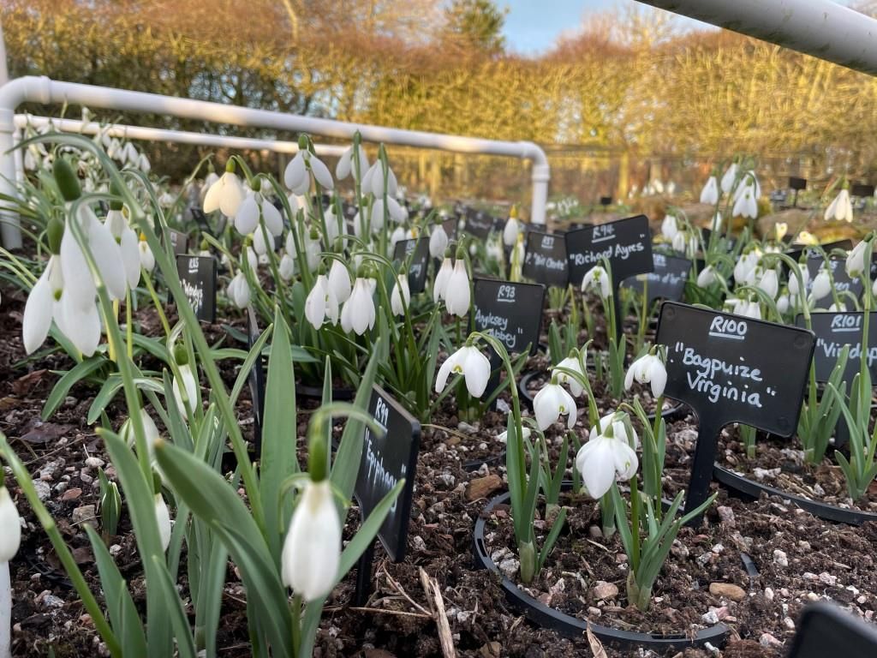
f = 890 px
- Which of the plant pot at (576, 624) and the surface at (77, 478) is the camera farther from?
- The surface at (77, 478).
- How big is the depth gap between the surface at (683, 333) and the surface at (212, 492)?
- 0.275 metres.
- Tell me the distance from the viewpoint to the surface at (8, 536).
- 0.433 metres.
